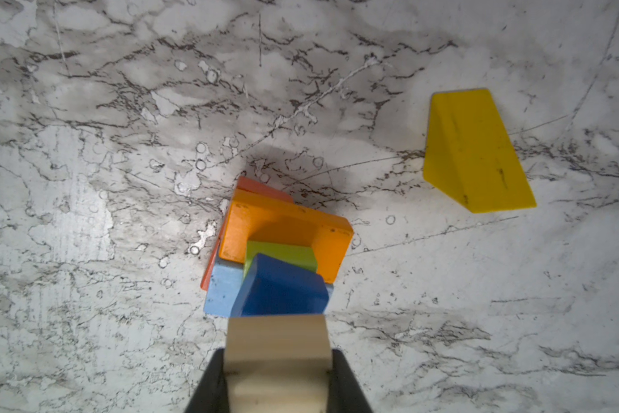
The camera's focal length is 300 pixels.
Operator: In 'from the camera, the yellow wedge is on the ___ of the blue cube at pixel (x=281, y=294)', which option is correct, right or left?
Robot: Right
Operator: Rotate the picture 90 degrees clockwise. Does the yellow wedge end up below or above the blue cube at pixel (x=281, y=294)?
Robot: Below
